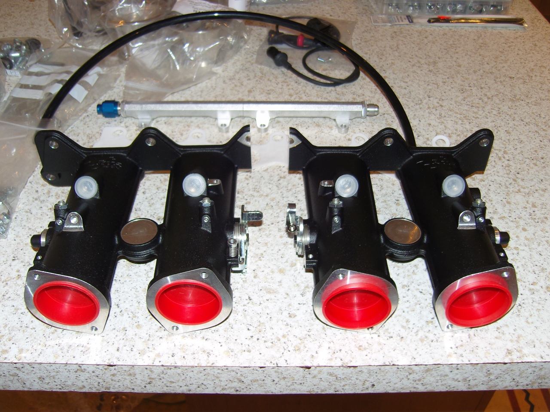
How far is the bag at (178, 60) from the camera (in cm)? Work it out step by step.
Opposite edges: (124, 86), (248, 30)
Real size ≈ 17.6 cm
Size in the image = √((248 − 124)² + (86 − 30)²) = 136 px
Focal length ≈ 540 px
Distance from the camera = focal length × real size ÷ size in the image = 540 × 17.6 ÷ 136 = 69.9 cm
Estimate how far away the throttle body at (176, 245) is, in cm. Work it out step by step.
Opposite edges: (30, 239), (248, 239)
Real size ≈ 18.4 cm
Size in the image = 248 − 30 = 218 px
Distance from the camera = focal length × real size ÷ size in the image = 540 × 18.4 ÷ 218 = 45.6 cm
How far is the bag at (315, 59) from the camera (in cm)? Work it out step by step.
Opposite edges: (256, 52), (353, 64)
Real size ≈ 13.5 cm
Size in the image = √((353 − 256)² + (64 − 52)²) = 98 px
Distance from the camera = focal length × real size ÷ size in the image = 540 × 13.5 ÷ 98 = 74.4 cm
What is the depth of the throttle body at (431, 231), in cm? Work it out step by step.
Opposite edges: (286, 231), (506, 232)
Real size ≈ 18.4 cm
Size in the image = √((506 − 286)² + (232 − 231)²) = 220 px
Distance from the camera = focal length × real size ÷ size in the image = 540 × 18.4 ÷ 220 = 45.2 cm
